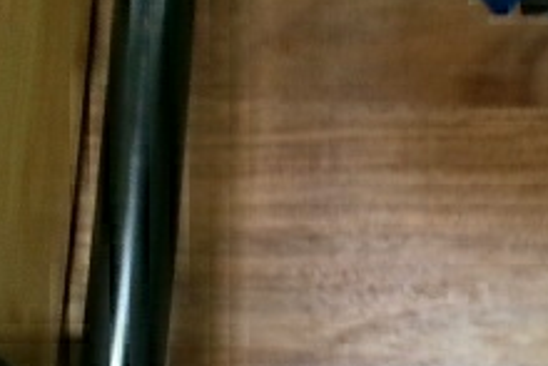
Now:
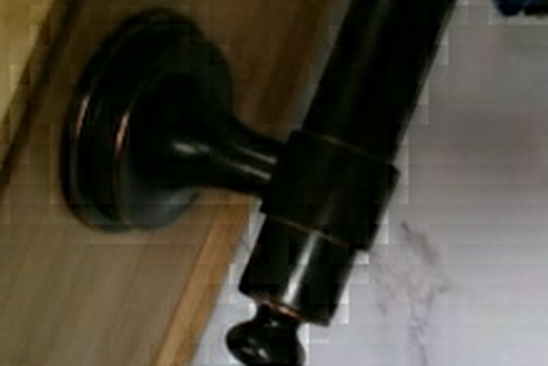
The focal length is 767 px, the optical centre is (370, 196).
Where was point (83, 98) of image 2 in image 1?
moved
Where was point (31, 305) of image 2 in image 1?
out of view
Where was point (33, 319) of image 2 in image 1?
out of view
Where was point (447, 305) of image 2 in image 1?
out of view
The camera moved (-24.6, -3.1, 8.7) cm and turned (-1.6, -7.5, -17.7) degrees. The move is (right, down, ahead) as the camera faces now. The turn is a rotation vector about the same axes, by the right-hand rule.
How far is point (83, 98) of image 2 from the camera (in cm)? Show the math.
In image 1: it moved, so can't triangulate
Depth by eye ~ 14.4 cm
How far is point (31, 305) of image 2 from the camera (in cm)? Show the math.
In image 1: out of view, so can't triangulate
Depth by eye ~ 15.7 cm
